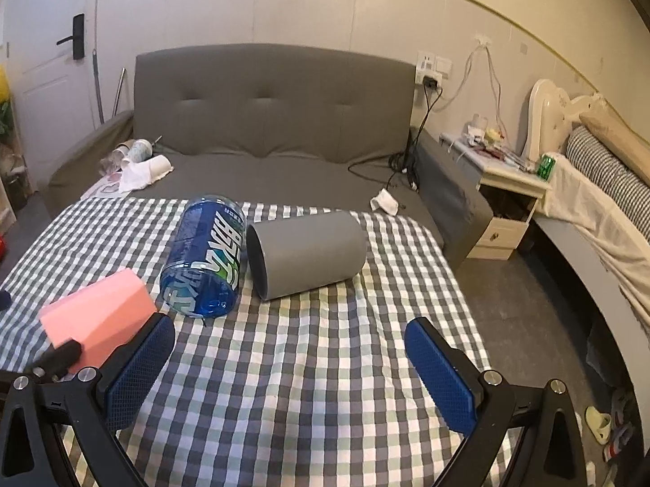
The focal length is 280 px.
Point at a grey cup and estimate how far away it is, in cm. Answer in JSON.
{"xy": [307, 254], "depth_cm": 23.6}
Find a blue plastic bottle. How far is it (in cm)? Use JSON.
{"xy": [206, 256], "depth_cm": 20.6}
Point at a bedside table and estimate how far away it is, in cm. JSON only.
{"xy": [511, 187], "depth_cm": 86.6}
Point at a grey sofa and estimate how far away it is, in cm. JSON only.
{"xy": [273, 124], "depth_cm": 101.0}
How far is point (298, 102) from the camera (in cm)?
97.1
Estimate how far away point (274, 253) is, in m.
0.224
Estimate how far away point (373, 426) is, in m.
0.166
